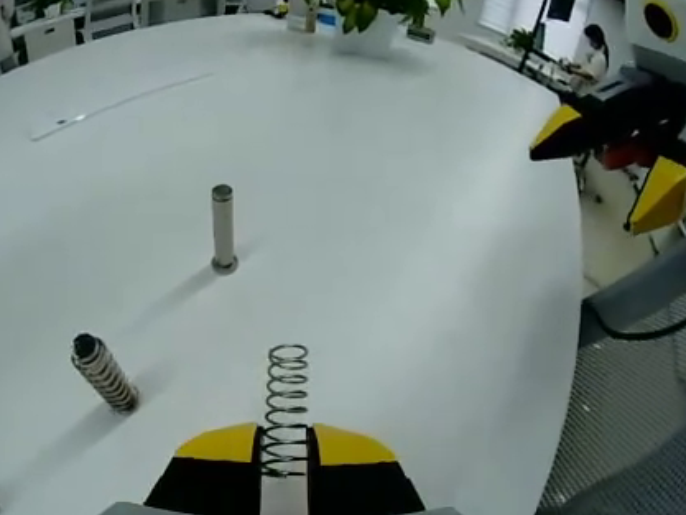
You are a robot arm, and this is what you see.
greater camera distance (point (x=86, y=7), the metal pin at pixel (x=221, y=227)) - point (x=86, y=7)
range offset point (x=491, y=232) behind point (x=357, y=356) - 5 in
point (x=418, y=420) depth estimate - 7 in
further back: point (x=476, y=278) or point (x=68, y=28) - point (x=68, y=28)
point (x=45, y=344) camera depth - 6 in
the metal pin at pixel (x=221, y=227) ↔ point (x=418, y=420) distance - 6 in
